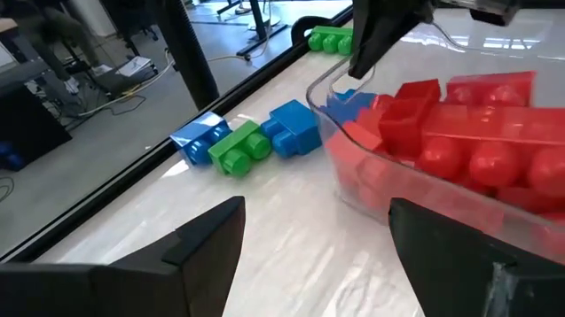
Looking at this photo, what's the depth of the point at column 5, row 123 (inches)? Looks like 81.4 inches.
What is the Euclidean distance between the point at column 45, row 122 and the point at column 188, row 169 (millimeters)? 2579 millimeters
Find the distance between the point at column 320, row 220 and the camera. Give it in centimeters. 26.5 centimeters or so.
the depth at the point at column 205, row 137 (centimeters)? Its depth is about 34.9 centimeters.
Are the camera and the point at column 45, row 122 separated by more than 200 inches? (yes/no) No
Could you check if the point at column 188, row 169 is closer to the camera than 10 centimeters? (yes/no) No
